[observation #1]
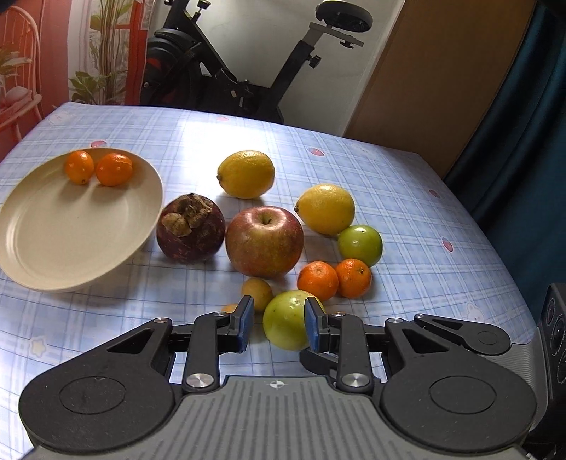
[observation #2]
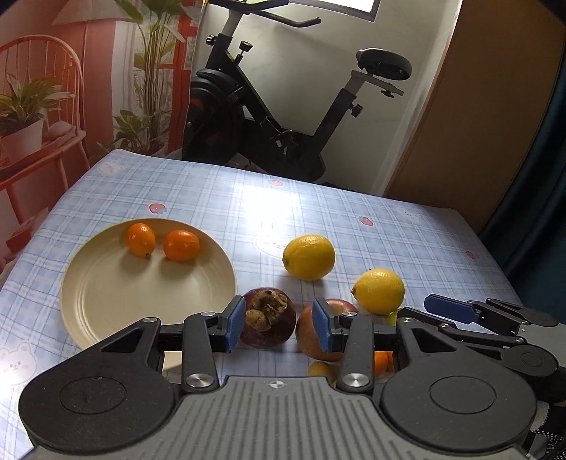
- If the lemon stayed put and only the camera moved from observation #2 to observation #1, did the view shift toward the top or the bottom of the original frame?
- The bottom.
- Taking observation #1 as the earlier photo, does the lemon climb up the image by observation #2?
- No.
